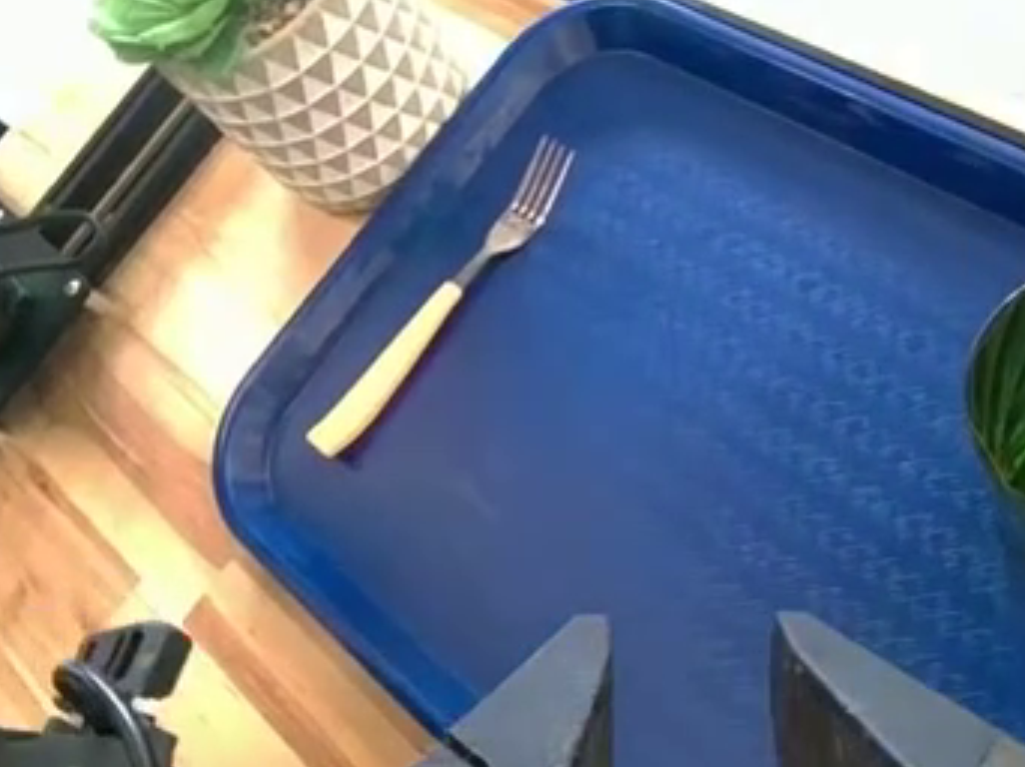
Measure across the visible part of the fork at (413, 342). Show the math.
Real span ≈ 20.7 cm
Edges: (325, 453), (569, 149)
Span in pixels = √((569 − 325)² + (453 − 149)²) = 390 px
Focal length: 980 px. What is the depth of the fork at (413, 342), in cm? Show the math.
Distance from the camera = focal length × real span / span in pixels = 980 × 20.7 / 390 = 52.0 cm
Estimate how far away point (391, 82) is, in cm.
49.3
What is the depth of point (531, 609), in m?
0.452
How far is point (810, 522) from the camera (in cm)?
42.1
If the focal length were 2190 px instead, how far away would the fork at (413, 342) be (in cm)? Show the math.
Distance from the camera = focal length × real span / span in pixels = 2190 × 20.7 / 390 = 116.2 cm
